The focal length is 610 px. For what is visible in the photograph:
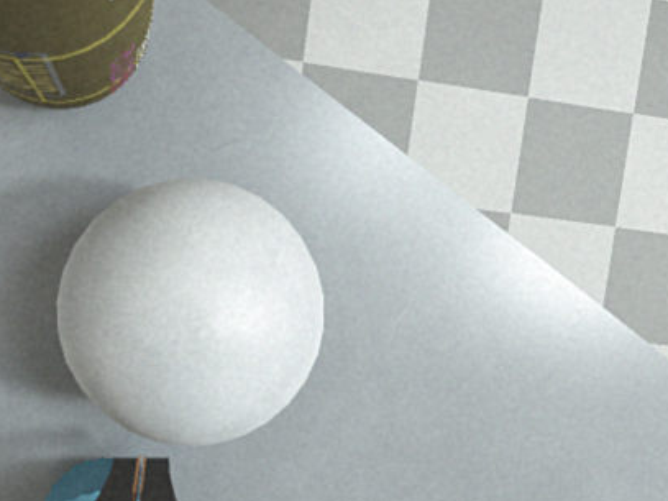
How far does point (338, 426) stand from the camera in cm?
20.3

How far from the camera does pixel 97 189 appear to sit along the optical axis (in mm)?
173

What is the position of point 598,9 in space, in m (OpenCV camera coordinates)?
(0.082, -0.079, 0.226)

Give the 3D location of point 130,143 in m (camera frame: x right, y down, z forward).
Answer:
(-0.062, -0.032, 0.176)

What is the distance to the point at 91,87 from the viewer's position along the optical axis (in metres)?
0.148

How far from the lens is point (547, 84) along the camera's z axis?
0.222 metres

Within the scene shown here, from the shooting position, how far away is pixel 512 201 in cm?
22.0

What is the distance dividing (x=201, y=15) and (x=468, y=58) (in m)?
0.087

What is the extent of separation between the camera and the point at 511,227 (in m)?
0.220

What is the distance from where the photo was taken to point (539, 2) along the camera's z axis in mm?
219

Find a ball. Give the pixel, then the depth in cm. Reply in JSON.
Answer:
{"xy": [191, 312], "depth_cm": 12.0}

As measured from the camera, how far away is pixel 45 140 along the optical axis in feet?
0.550
